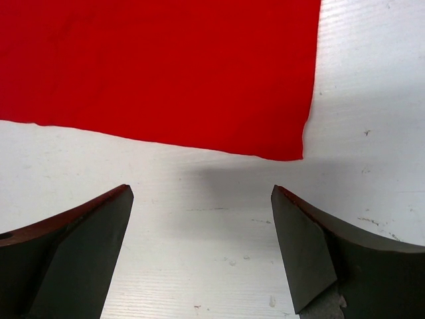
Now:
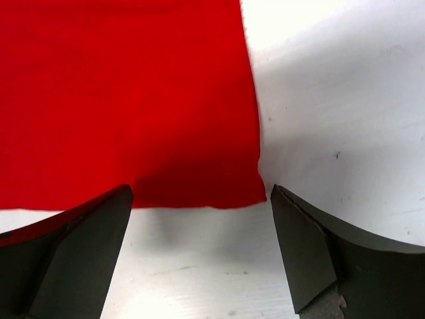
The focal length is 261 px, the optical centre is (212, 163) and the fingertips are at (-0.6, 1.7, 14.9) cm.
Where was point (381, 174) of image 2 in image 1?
[399, 155]
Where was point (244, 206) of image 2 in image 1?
[284, 160]
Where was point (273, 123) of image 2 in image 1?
[323, 97]
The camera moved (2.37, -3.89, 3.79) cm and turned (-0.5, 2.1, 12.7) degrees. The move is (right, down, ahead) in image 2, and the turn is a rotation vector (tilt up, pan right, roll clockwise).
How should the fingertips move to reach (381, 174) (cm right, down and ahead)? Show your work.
Same point in image 1: (399, 155)
Lens distortion: small
Corrected for the turn = (399, 155) rotated by (0.5, -2.1, -12.7) degrees = (379, 114)
Disparity in y = 114 - 174 = -60 px
Pixels from centre = 114 - 163 = -49 px
Depth = (focal length * move down - pixels from centre * move ahead) / disparity = (261 * (-3.89) - (-49) * 3.79) / (-60) = (-1015.29 - (-185.71)) / (-60) = -829.58 / (-60) = 13.8 cm
Right of the camera = (x - centre x) * depth / focal length = (381 - 212) * 13.8 / 261 = 8.9 cm
Down from the camera = (y - centre y) * depth / focal length = (174 - 163) * 13.8 / 261 = 0.6 cm
From the fingertips = (right, down, depth) - fingertips = (8.9, 0.6, 13.8) - (-0.6, 1.7, 14.9) = (9.5, -1.1, -1.1) cm
If I closed now, would that point be between the fingertips? no
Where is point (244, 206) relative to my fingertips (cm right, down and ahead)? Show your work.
Same point in image 1: (284, 160)
Lens distortion: small
Corrected for the turn = (284, 160) rotated by (0.5, -2.1, -12.7) degrees = (271, 143)
Disparity in y = 143 - 206 = -63 px
Pixels from centre = 143 - 163 = -20 px
Depth = (focal length * move down - pixels from centre * move ahead) / disparity = (261 * (-3.89) - (-20) * 3.79) / (-63) = (-1015.29 - (-75.8)) / (-63) = -939.49 / (-63) = 14.9 cm
Right of the camera = (x - centre x) * depth / focal length = (244 - 212) * 14.9 / 261 = 1.8 cm
Down from the camera = (y - centre y) * depth / focal length = (206 - 163) * 14.9 / 261 = 2.5 cm
From the fingertips = (right, down, depth) - fingertips = (1.8, 2.5, 14.9) - (-0.6, 1.7, 14.9) = (2.4, 0.8, 0.0) cm
If I closed now, would that point be between the fingertips? maybe
